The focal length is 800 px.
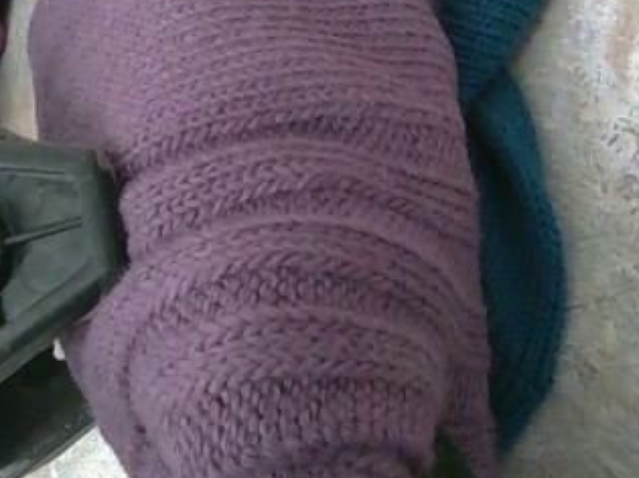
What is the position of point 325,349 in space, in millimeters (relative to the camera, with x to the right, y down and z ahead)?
(1, 10, 75)

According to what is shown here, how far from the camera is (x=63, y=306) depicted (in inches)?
3.30

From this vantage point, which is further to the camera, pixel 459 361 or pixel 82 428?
pixel 82 428

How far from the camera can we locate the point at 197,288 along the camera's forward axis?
80mm

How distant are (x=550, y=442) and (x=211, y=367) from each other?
0.157 feet

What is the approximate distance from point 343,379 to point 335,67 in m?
0.04

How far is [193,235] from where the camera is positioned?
0.08 metres

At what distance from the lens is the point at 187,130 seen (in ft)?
0.28

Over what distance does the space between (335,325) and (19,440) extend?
0.339 feet

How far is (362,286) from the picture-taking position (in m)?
0.08

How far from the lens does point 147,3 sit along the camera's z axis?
94 millimetres

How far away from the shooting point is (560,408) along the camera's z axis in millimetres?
100

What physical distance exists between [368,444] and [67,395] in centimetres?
9.8

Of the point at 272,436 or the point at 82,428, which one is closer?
the point at 272,436

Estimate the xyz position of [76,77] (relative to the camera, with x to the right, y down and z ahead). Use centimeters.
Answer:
(-3.1, -2.1, 10.0)

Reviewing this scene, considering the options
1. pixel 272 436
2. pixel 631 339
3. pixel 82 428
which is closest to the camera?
pixel 272 436

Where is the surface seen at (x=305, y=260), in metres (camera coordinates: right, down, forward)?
(-0.001, 0.002, 0.079)

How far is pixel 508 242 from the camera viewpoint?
0.346 feet

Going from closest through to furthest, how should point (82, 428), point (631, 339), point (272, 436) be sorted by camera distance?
point (272, 436), point (631, 339), point (82, 428)

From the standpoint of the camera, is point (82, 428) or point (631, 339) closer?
point (631, 339)

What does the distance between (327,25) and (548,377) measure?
0.05 m

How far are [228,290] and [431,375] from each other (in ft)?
0.07

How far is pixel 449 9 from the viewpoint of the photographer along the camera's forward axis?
10.9 cm
